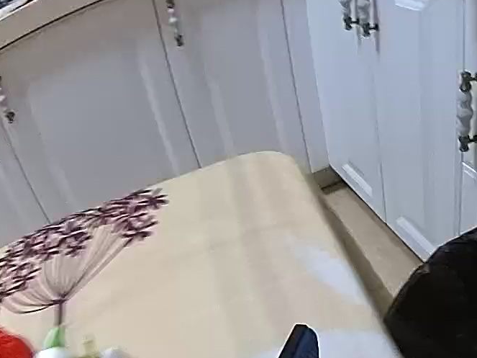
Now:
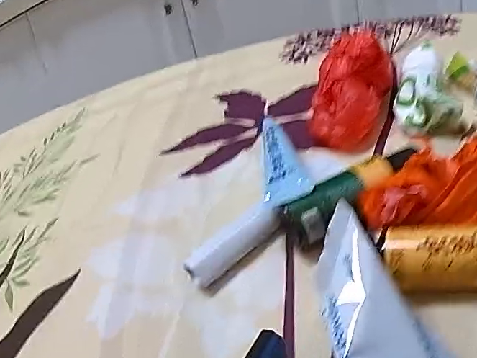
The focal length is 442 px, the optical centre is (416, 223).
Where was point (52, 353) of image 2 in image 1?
out of view
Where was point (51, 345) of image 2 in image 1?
out of view
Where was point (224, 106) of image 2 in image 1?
out of view
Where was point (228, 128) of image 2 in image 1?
out of view
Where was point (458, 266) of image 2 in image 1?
out of view
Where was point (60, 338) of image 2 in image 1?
out of view
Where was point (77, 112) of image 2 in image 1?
out of view
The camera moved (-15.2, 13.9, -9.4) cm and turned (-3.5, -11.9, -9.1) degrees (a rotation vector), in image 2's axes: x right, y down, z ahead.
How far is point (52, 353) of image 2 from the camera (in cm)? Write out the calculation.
Same point in image 1: out of view, so can't triangulate
Depth ≈ 14.5 cm
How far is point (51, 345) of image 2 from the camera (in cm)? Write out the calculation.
Same point in image 1: out of view, so can't triangulate
Depth ≈ 14.8 cm
